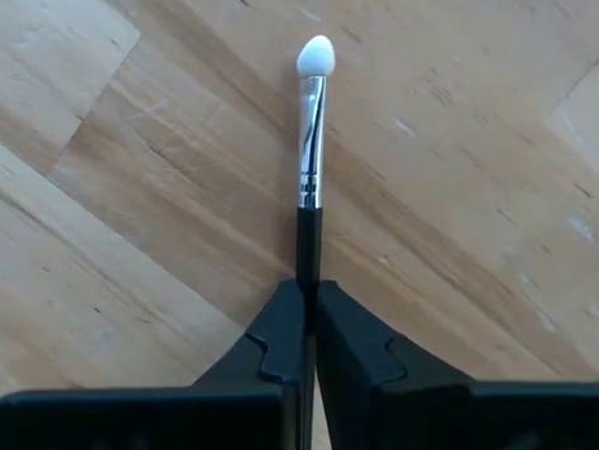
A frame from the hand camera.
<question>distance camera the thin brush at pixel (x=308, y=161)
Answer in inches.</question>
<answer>3.7</answer>
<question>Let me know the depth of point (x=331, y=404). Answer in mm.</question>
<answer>84</answer>
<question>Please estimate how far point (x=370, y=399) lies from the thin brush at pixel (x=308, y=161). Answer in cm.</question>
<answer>5.1</answer>
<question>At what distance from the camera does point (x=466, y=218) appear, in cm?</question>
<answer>10.0</answer>
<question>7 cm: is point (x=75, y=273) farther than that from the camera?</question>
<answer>yes</answer>
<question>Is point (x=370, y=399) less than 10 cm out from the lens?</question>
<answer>yes</answer>
